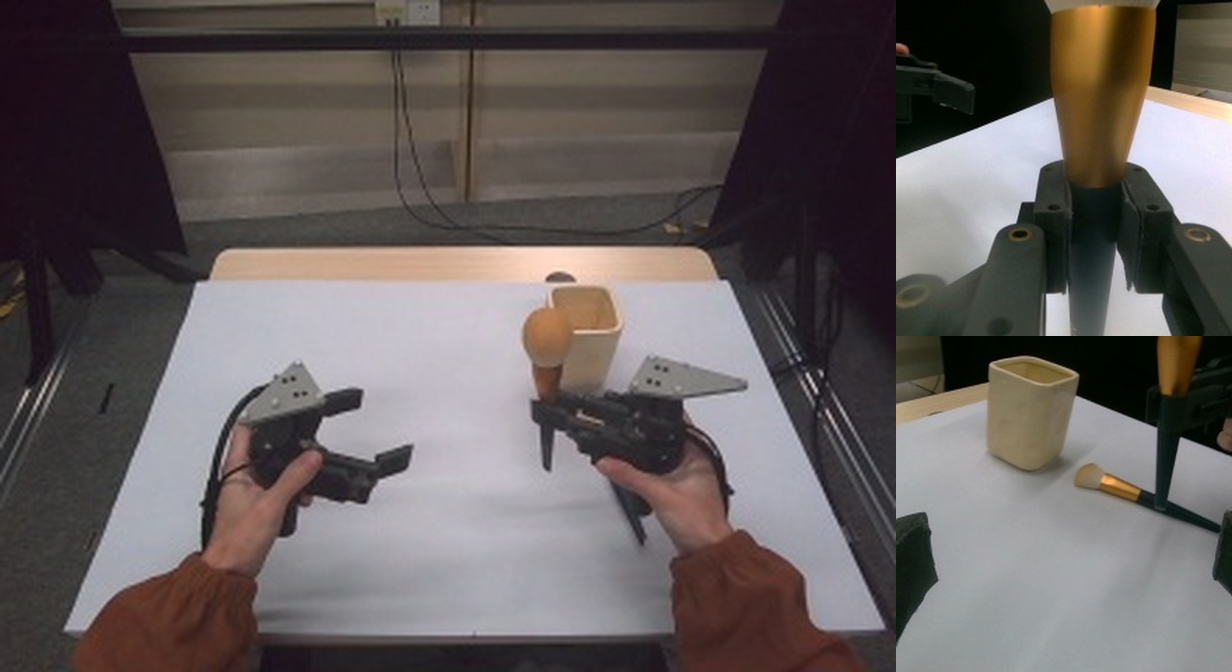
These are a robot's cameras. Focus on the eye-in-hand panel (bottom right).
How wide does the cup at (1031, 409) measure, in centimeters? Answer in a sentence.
The span of the cup at (1031, 409) from edge to edge is 9.7 cm.
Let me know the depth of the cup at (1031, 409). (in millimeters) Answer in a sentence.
The cup at (1031, 409) is at a depth of 312 mm.
